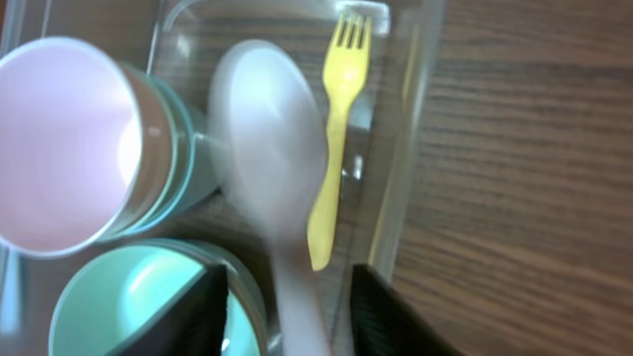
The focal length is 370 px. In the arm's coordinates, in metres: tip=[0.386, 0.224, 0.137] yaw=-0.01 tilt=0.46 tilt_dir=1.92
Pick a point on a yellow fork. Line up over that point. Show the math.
Yellow fork: at (349, 49)
Where the gripper would land: (319, 206)
Error right in the image ≈ 0.017 m
Error up in the image ≈ 0.095 m
Image right, in the arm's axes = (cos(yaw), sin(yaw)) = (cos(-0.01), sin(-0.01)) = (1.000, -0.010)
Image up, in the arm's axes = (-sin(yaw), cos(yaw)) = (0.010, 1.000)
Move = error right * image right + error up * image up = 0.017 * (1.000, -0.010) + 0.095 * (0.010, 1.000) = (0.018, 0.095) m
New position = tip + move = (0.386, 0.224) + (0.018, 0.095) = (0.404, 0.319) m
Distance to move = sqrt(0.018^2 + 0.095^2) = 0.097 m
Lined up before moving (within 0.02 m)? 0.097 >= 0.02, so no
